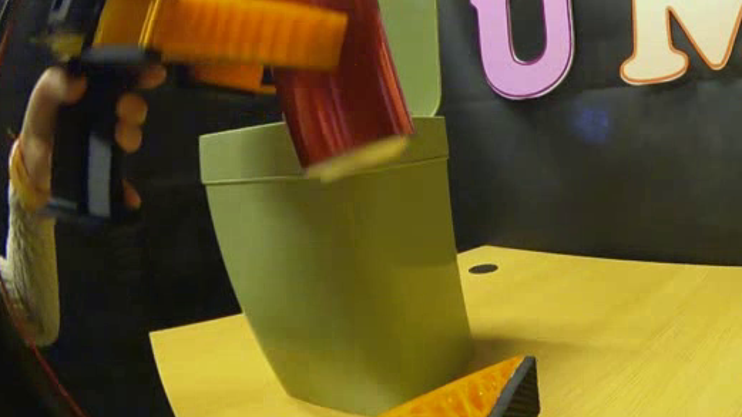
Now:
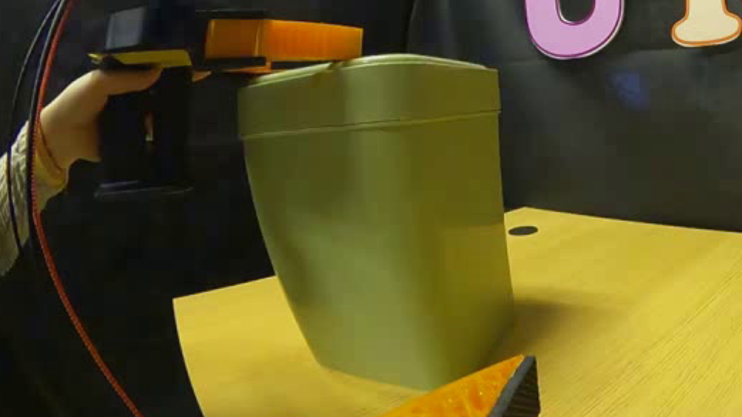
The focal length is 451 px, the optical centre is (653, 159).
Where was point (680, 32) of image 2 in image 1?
[628, 70]
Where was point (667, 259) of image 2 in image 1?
[622, 293]
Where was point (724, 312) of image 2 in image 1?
[676, 342]
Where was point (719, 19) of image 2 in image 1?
[666, 56]
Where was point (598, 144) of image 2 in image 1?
[553, 181]
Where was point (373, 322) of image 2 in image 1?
[339, 357]
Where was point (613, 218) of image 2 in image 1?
[571, 253]
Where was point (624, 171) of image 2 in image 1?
[579, 207]
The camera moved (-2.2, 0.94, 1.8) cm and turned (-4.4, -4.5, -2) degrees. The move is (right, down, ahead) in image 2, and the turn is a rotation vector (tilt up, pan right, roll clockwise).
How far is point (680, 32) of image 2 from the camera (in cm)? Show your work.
Match in image 1: (628, 70)
Lens distortion: too large to triangulate
Depth ≈ 75.6 cm
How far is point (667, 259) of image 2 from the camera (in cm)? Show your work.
Match in image 1: (622, 293)
Lens distortion: too large to triangulate
Depth ≈ 67.3 cm
